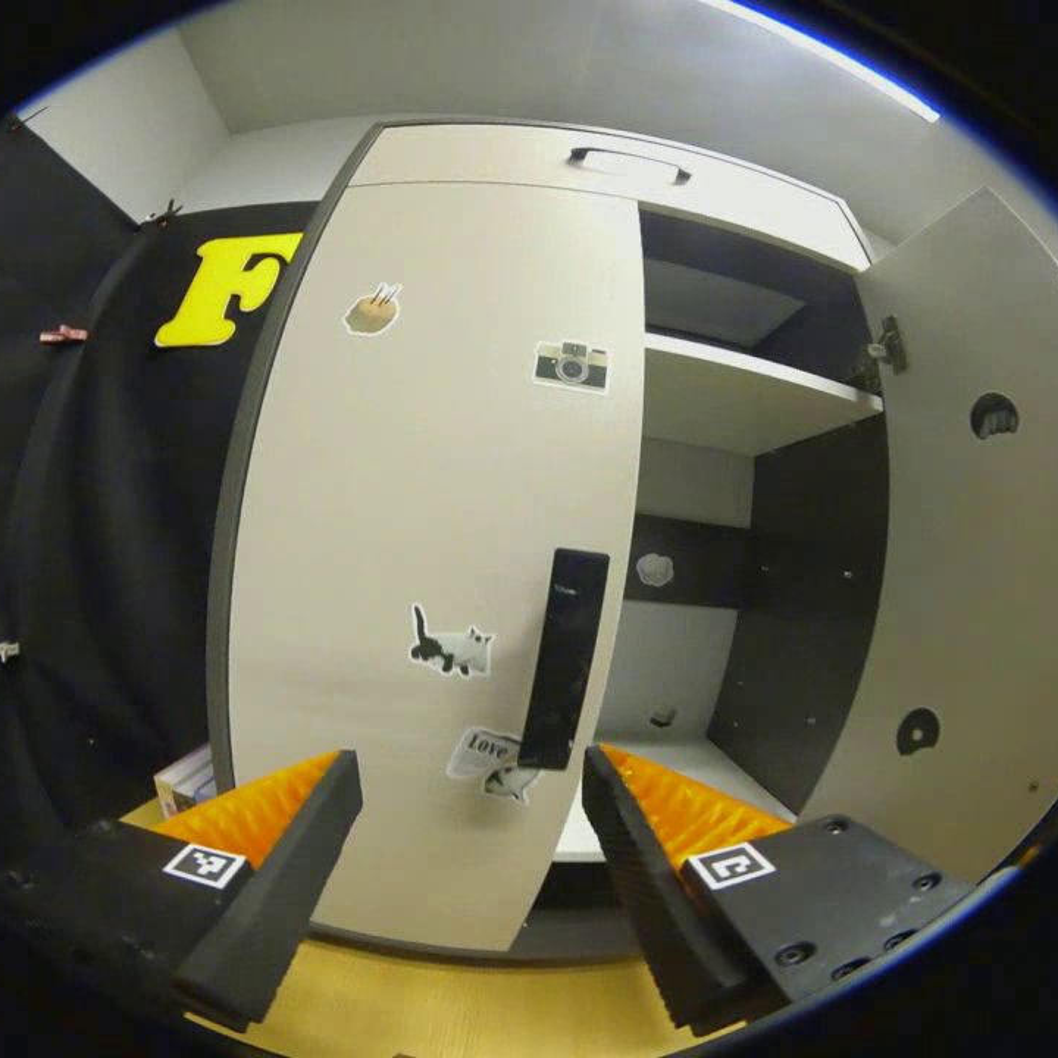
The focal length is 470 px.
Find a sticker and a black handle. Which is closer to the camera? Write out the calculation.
Sticker: at (451, 651), depth ≈ 28.2 cm
Black handle: at (575, 589), depth ≈ 24.1 cm
Compare the depths: 24.1 < 28.2
Answer: black handle
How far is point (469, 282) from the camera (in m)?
0.288
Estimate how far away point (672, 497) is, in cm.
55.2
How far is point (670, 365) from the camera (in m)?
0.335
